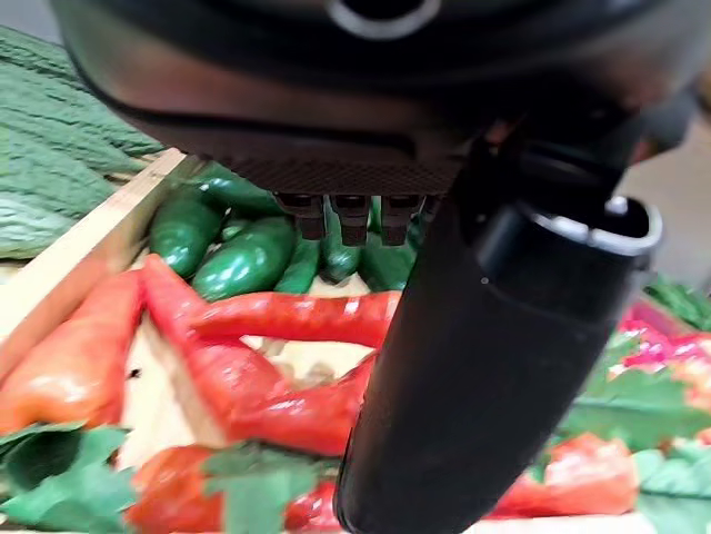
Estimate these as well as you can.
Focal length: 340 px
Estimate the real-world distance between the spot at (376, 162) and the spot at (479, 310). Give it in mm. Digits only.
Answer:
35
So is the spot at (479, 310) further from the camera than 82 mm, would you say? Return a boolean.
Answer:
False
How far is the spot at (461, 347) to the spot at (634, 236) in mm? Digits only.
Answer:
35
Need depth of the spot at (634, 236) from the camera. Give it in mm. Digits only.
Answer:
56
please estimate depth for the spot at (461, 347)
Give it in mm. Digits only.
Answer:
66
From this vantage point, how far off is the spot at (478, 344) in mm? Digits only.
Answer:
64
